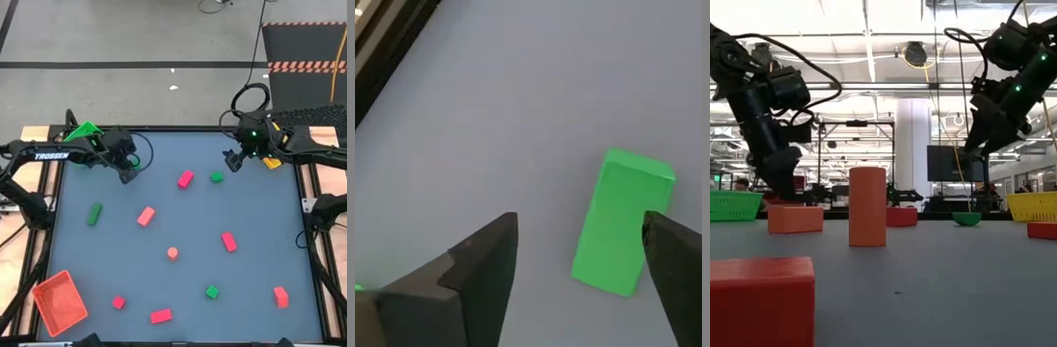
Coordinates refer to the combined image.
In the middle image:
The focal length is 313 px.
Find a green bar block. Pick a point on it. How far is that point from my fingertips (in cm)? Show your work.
Where the fingertips would meet: pixel (581, 231), depth: about 11.0 cm
Green bar block: pixel (622, 222), depth: about 12.9 cm
Forward = object depth - fingertip depth = 12.9 - 11.0 = 1.9 cm
Right of the fingertips: about 1.9 cm
Down from the fingertips: about 0.0 cm
Total distance = sqrt(forward^2 + right^2 + down^2) = sqrt(1.9^2 + 1.9^2 + 0.0^2) = 2.7 cm
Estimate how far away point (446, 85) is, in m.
0.161
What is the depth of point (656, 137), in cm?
14.2
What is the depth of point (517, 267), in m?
0.143
